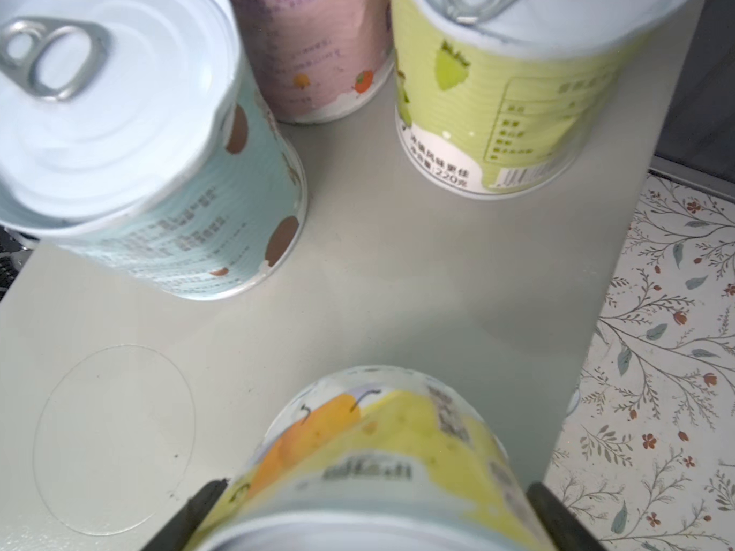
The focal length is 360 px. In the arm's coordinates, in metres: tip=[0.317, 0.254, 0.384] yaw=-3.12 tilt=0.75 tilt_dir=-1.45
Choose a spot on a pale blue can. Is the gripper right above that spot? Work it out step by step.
Pale blue can: at (120, 151)
Spot straight below the gripper: (379, 484)
Offset right in the image ≈ -0.055 m
Offset up in the image ≈ 0.077 m
Image right, in the arm's axes = (cos(yaw), sin(yaw)) = (cos(-3.12), sin(-3.12)) = (-1.000, -0.022)
Image up, in the arm's axes = (-sin(yaw), cos(yaw)) = (0.022, -1.000)
Move = offset right · image right + offset up · image up = -0.055 · (-1.000, -0.022) + 0.077 · (0.022, -1.000) = (0.057, -0.076) m
Target = tip + move = (0.317, 0.254) + (0.057, -0.076) = (0.374, 0.178) m
Distance to move = √(0.057² + (-0.076)²) = 0.095 m
Lined up (within 0.02 m)? 0.095 ≥ 0.02, so no
